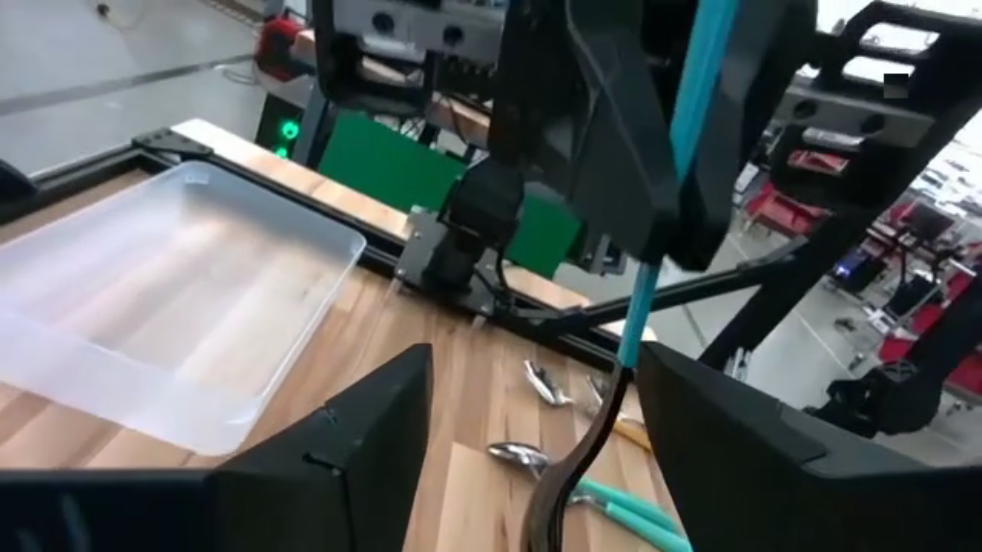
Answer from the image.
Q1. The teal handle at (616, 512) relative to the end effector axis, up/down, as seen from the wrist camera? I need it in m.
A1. Down: 0.290 metres

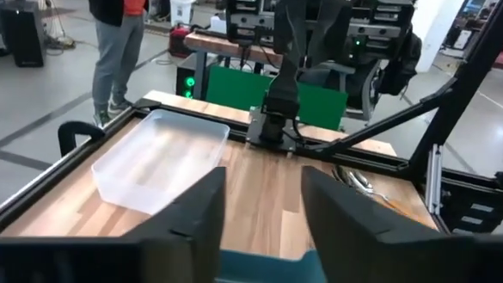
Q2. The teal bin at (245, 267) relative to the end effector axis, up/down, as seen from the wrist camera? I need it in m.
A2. Down: 0.256 metres

